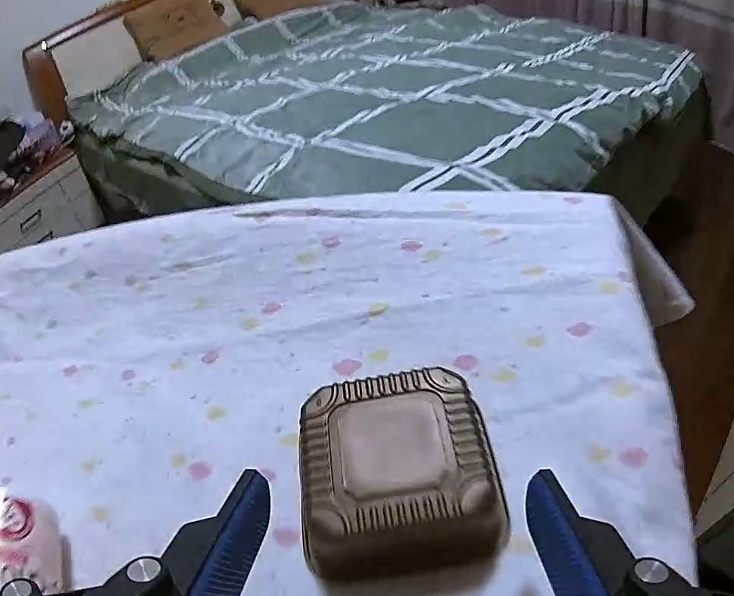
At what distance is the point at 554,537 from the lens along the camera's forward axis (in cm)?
8.6

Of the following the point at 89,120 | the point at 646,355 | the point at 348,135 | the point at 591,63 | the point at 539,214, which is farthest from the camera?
the point at 89,120

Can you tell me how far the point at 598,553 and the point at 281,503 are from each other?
11.6cm

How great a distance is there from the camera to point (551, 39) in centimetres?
136.2

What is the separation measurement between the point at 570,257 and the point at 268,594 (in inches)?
7.52

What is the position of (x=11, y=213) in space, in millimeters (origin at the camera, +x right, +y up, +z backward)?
(-1394, 388, -1419)

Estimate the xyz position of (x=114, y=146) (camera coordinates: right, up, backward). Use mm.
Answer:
(-815, 512, -1293)

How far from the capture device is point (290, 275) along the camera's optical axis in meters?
0.234

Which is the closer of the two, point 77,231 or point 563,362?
point 563,362

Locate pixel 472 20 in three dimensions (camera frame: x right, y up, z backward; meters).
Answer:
(0.410, 1.178, -1.660)

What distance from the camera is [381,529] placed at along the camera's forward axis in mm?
120

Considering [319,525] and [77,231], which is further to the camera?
[77,231]

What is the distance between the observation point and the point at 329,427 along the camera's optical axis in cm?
14.5

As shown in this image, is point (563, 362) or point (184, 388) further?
point (184, 388)

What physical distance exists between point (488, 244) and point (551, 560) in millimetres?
160

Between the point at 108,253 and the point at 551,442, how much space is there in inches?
11.19

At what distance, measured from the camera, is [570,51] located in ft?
4.061

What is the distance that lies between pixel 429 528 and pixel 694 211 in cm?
201.9

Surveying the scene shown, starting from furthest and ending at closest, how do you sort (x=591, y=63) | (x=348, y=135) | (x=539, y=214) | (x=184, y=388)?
(x=591, y=63) > (x=348, y=135) > (x=539, y=214) > (x=184, y=388)

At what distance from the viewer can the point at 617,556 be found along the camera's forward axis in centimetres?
7.0

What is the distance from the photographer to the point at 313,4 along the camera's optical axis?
212.2 cm

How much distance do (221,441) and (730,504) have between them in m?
0.657

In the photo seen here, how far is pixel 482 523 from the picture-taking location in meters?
0.121
